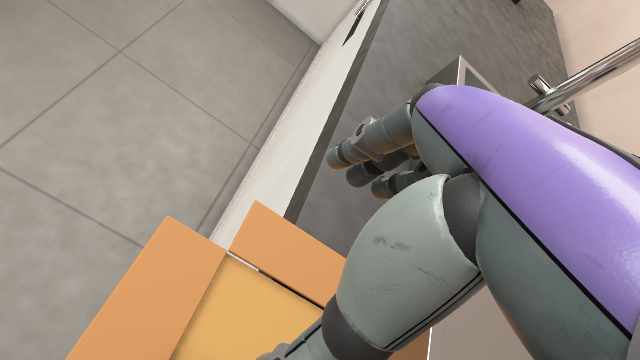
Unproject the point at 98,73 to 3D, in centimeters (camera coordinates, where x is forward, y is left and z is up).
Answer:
(131.6, 79.7, 38.3)

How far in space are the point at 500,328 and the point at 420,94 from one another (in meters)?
0.59

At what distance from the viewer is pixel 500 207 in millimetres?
69

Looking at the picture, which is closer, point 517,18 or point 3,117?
point 3,117

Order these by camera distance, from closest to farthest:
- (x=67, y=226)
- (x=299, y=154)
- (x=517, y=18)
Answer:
1. (x=299, y=154)
2. (x=67, y=226)
3. (x=517, y=18)

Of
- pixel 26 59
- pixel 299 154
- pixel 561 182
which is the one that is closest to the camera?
pixel 561 182

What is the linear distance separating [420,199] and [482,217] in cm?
1.4

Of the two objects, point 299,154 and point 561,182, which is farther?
point 299,154

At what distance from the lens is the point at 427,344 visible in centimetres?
37.1

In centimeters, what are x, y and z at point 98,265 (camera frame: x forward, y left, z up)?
(107.5, 65.1, -25.1)

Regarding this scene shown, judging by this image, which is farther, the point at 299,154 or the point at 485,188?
the point at 299,154

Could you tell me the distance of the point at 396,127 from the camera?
14.0cm

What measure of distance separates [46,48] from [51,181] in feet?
1.63

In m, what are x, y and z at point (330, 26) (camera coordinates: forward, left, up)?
(2.035, -0.058, 0.854)

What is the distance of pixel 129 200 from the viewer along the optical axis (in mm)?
1198

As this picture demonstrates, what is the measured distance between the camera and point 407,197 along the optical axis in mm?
86

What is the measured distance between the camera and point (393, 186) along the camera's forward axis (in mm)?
199

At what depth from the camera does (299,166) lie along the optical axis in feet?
2.61

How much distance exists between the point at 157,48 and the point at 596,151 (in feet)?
5.54

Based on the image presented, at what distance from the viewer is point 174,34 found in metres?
1.58

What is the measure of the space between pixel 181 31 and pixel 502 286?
5.908 feet

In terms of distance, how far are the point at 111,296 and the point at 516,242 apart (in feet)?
1.08

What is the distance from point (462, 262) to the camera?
78mm
